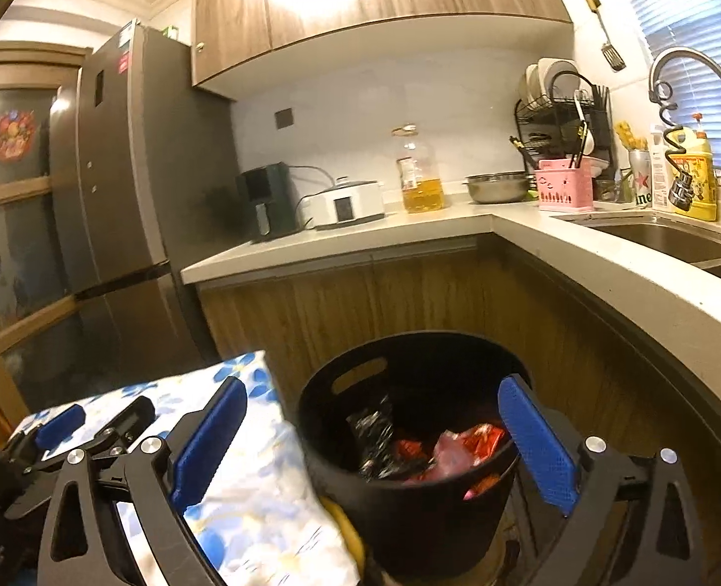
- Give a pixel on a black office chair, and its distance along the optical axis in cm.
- Not in view
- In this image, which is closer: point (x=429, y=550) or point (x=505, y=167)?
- Point (x=429, y=550)
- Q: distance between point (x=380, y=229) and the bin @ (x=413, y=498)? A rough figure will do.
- 69 centimetres
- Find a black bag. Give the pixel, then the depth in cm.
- (x=373, y=431), 35 centimetres
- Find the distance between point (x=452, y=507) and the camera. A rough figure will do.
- 18 centimetres
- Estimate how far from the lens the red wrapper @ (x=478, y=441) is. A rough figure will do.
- 31 centimetres
